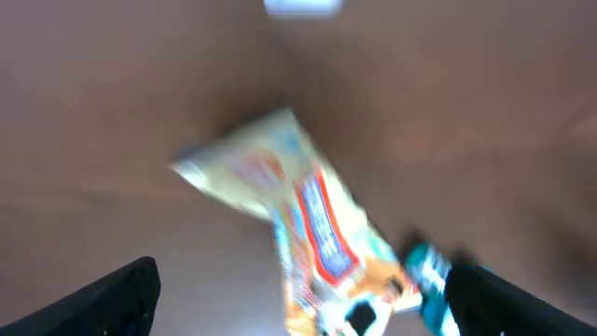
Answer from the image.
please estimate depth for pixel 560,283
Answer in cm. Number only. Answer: 29.5
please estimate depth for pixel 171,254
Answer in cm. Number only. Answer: 26.2
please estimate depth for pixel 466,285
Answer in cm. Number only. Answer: 8.3
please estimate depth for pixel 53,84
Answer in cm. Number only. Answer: 27.6
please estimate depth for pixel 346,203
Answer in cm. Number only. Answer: 24.5
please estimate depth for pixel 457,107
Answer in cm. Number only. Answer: 31.7
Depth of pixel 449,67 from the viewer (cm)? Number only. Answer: 32.4
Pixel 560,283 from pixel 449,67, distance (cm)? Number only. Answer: 24.3
